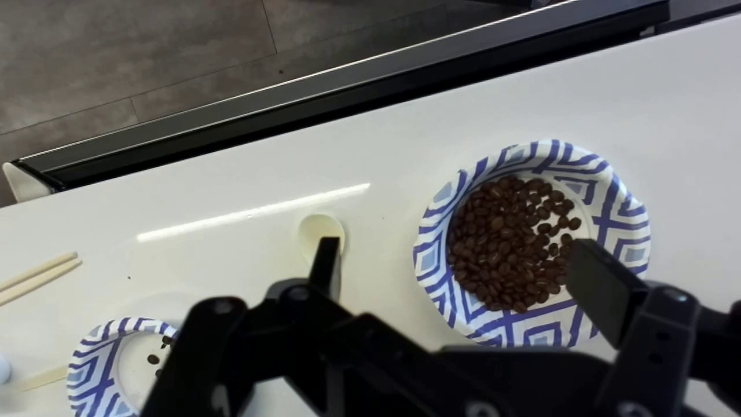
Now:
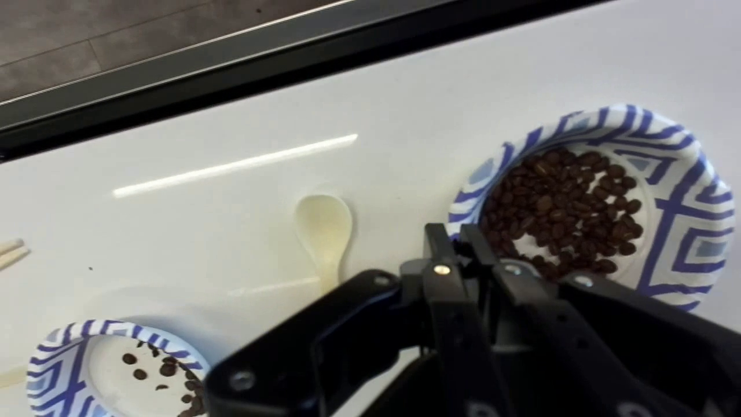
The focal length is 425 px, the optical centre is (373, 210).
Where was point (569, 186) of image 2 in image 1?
[518, 207]
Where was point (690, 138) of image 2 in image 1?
[604, 163]
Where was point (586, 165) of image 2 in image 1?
[533, 190]
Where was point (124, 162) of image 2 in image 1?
[164, 188]
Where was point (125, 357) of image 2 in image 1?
[149, 357]
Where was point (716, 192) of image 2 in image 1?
[631, 207]
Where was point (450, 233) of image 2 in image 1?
[419, 243]
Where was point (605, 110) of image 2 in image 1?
[535, 143]
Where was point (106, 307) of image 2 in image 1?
[140, 310]
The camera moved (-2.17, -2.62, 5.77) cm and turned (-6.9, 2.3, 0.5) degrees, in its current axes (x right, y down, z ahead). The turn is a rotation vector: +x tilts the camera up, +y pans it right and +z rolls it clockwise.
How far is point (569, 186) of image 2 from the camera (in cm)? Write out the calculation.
Same point in image 1: (518, 207)
Lens distortion: small
Without the rotation = (518, 207) rotated by (6.9, -2.3, -0.5) degrees = (500, 155)
Parallax in x = 500 - 569 = -69 px
Pixels from centre = 500 - 373 = 127 px
Depth = (focal length · move right - pixels from centre · move ahead) / parallax = (425 · (-2.17) - 127 · 5.77) / (-69) = (-922.25 - 732.79) / (-69) = -1655.04 / (-69) = 24.0 cm
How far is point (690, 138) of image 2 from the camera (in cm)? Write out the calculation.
Same point in image 1: (604, 163)
Lens distortion: small
Without the rotation = (604, 163) rotated by (6.9, -2.3, -0.5) degrees = (586, 110)
Parallax in x = 586 - 690 = -104 px
Pixels from centre = 586 - 373 = 213 px
Depth = (focal length · move right - pixels from centre · move ahead) / parallax = (425 · (-2.17) - 213 · 5.77) / (-104) = (-922.25 - 1229.01) / (-104) = -2151.26 / (-104) = 20.7 cm
